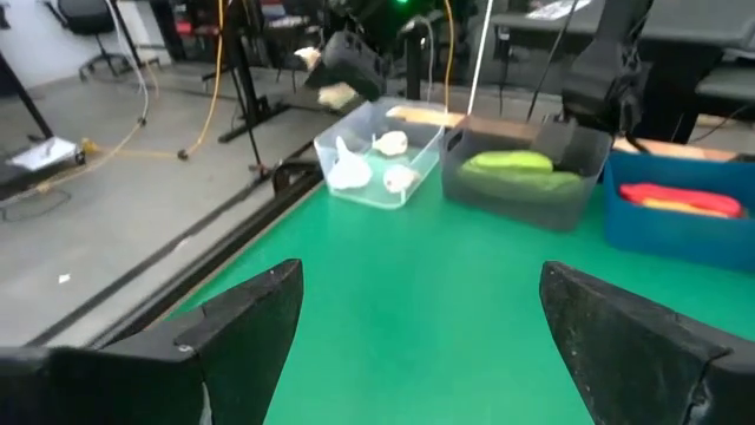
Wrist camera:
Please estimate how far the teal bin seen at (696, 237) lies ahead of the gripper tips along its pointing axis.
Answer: Close to 271 millimeters.
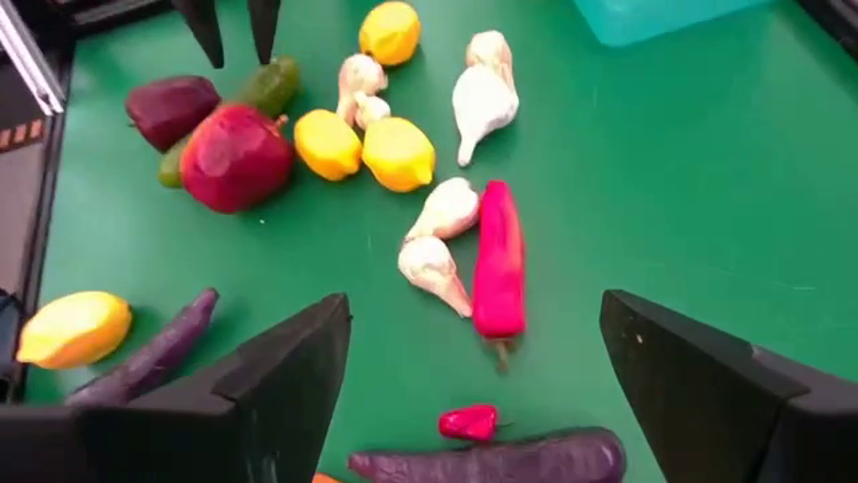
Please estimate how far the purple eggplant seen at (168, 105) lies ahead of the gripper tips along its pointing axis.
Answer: Close to 317 millimeters.
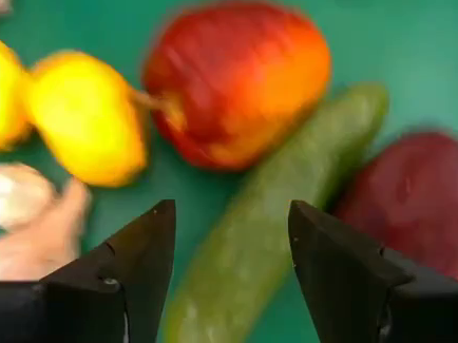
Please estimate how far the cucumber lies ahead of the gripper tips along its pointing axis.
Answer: Close to 16 millimeters.
